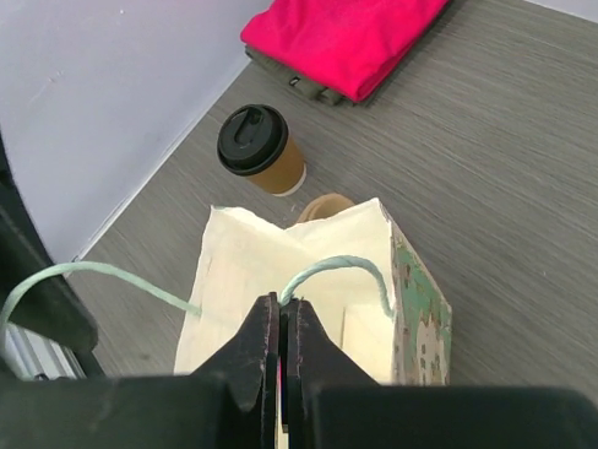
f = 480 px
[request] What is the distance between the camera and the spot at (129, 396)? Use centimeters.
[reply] 3.3
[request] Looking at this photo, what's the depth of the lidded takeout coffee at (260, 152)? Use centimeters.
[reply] 52.8
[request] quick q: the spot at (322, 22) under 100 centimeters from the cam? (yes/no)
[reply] yes
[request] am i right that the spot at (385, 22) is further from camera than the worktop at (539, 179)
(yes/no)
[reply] yes
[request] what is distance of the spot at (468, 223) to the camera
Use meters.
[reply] 0.505
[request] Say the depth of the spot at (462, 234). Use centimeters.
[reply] 50.4
